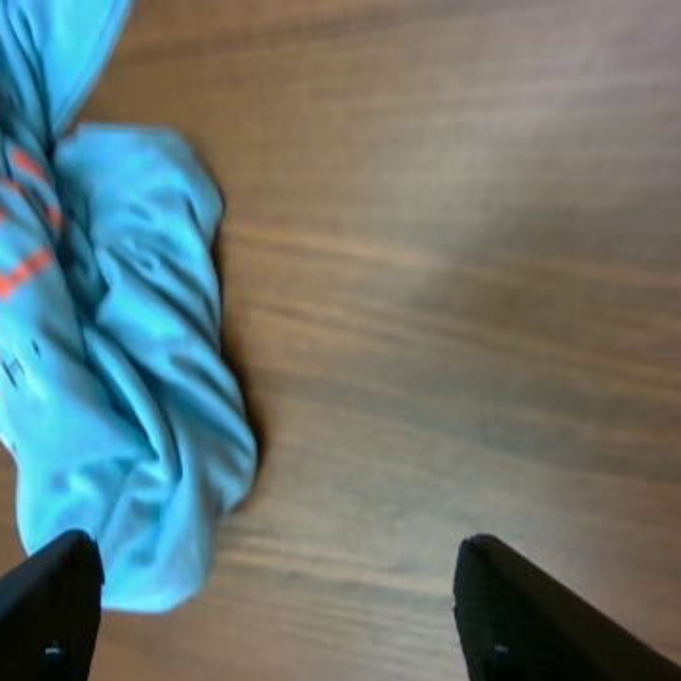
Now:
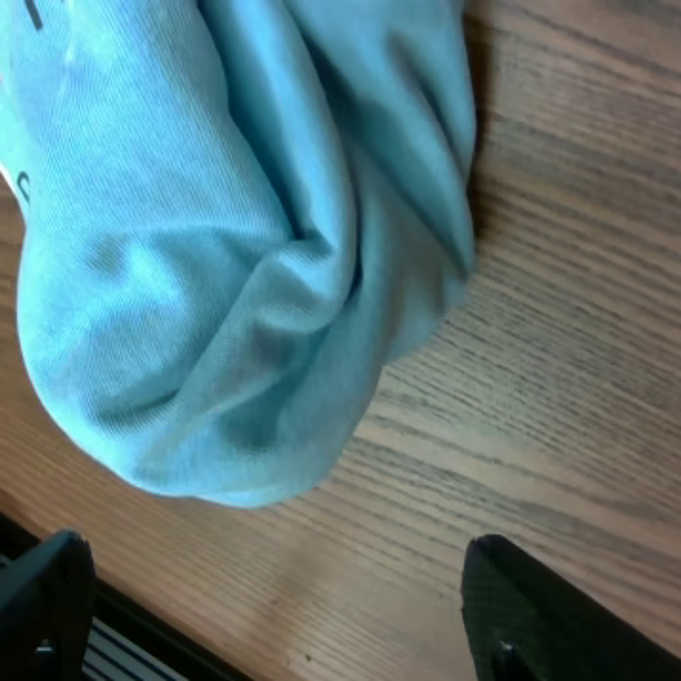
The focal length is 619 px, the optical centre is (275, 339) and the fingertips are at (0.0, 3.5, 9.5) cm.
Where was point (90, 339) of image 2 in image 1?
[55, 525]
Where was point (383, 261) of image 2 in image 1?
[191, 456]
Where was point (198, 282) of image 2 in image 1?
[105, 485]
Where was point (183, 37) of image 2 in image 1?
[79, 382]
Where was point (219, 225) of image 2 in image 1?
[112, 455]
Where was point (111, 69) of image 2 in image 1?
[48, 402]
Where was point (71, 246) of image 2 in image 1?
[40, 479]
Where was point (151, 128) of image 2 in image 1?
[69, 421]
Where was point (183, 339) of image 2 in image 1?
[100, 514]
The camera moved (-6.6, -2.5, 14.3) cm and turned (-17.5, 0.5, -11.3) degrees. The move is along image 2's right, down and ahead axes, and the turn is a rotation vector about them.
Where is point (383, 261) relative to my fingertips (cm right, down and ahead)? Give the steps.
Match in image 1: (191, 456)
Lens distortion: small
Without the rotation = (191, 456) rotated by (17.5, -0.5, 11.3) degrees = (184, 247)
Disparity in x = 184 - 383 = -199 px
Pixels from centre = 184 - 275 = -91 px
Depth = (focal length × move right - pixels from centre × move ahead) / disparity = (619 × (-6.6) - (-91) × 14.3) / (-199) = (-4085.4 - (-1301.3)) / (-199) = -2784.1 / (-199) = 14.0 cm
Right of the camera = (x - centre x) × depth / focal length = (383 - 275) × 14.0 / 619 = 2.4 cm
Down from the camera = (y - centre y) × depth / focal length = (261 - 339) × 14.0 / 619 = -1.8 cm
Offset = (right, down, depth) - fingertips = (2.4, -1.8, 14.0) - (0.0, 3.5, 9.5) = (2.4, -5.3, 4.5) cm
Between the fingers? no
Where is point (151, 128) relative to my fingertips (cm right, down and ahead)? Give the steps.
Match in image 1: (69, 421)
Lens distortion: small
Without the rotation = (69, 421) rotated by (17.5, -0.5, 11.3) degrees = (66, 188)
Disparity in x = 66 - 151 = -85 px
Pixels from centre = 66 - 275 = -209 px
Depth = (focal length × move right - pixels from centre × move ahead) / disparity = (619 × (-6.6) - (-209) × 14.3) / (-85) = (-4085.4 - (-2988.7)) / (-85) = -1096.7 / (-85) = 12.9 cm
Right of the camera = (x - centre x) × depth / focal length = (151 - 275) × 12.9 / 619 = -2.6 cm
Down from the camera = (y - centre y) × depth / focal length = (128 - 339) × 12.9 / 619 = -4.4 cm
Offset = (right, down, depth) - fingertips = (-2.6, -4.4, 12.9) - (0.0, 3.5, 9.5) = (-2.6, -7.9, 3.4) cm
Between the fingers? no
